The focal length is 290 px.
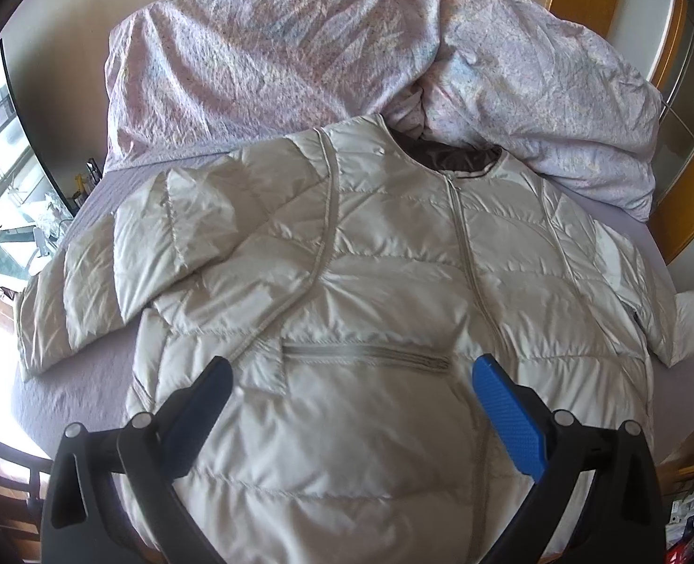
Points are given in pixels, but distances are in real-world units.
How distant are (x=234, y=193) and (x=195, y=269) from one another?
0.095 metres

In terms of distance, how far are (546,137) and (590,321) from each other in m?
0.348

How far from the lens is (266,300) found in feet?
0.700

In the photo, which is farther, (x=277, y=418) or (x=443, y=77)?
(x=443, y=77)

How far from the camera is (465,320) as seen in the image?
0.208 metres

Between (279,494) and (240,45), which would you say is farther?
(240,45)

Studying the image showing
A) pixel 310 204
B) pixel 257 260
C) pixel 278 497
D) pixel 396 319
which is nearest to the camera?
pixel 278 497

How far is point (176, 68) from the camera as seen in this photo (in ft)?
0.983

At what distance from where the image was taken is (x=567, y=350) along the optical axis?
19.8 cm

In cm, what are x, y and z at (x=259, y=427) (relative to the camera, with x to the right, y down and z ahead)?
(-5.4, 8.9, 15.7)

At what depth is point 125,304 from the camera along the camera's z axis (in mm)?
228

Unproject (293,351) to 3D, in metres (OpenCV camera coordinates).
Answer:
(-0.035, 0.046, 0.184)

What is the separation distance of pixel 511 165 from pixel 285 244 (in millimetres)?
362

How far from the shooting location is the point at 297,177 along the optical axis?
0.325 metres

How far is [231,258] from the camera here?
24.7 cm

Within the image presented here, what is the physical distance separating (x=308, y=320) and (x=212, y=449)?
0.114 m

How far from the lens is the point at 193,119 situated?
1.192 feet

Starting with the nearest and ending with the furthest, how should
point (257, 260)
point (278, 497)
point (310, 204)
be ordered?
point (278, 497)
point (257, 260)
point (310, 204)

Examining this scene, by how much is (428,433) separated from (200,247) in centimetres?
23.9

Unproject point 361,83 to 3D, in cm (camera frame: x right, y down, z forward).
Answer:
(1.9, -29.0, 35.3)

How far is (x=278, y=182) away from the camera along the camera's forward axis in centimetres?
31.1

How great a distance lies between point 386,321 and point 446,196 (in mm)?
220

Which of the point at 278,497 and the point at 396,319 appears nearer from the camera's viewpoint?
the point at 278,497
